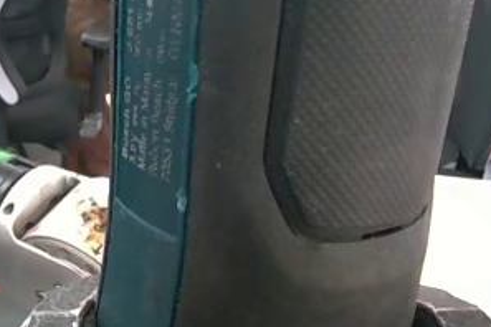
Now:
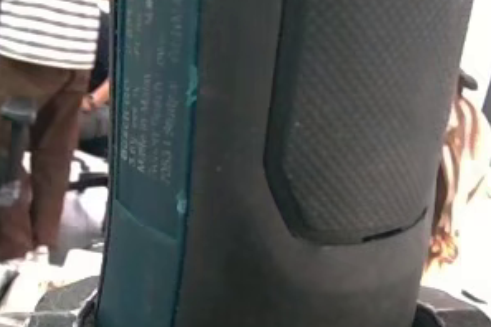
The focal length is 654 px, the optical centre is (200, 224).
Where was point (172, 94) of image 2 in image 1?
on the gripper
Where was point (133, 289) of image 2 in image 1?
on the gripper
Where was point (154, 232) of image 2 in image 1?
on the gripper
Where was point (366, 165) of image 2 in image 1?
on the gripper
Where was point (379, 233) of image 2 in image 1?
on the gripper
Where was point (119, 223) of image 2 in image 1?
on the gripper
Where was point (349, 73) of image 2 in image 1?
on the gripper
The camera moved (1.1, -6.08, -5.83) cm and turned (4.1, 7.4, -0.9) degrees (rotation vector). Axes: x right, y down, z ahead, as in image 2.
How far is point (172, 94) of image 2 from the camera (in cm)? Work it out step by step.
In image 1: it moves with the camera, so can't triangulate
Estimated depth ~ 6.1 cm
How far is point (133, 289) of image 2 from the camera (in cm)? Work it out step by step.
In image 1: it moves with the camera, so can't triangulate
Estimated depth ~ 7.0 cm
